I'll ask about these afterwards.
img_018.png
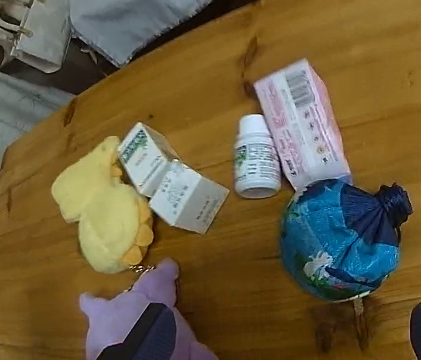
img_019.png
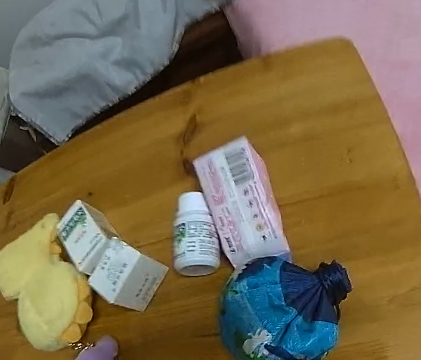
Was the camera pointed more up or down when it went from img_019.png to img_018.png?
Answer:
Down
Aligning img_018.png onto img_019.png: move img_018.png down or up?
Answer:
Down
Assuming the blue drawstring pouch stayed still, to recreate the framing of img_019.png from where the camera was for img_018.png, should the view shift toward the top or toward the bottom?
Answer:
Toward the top
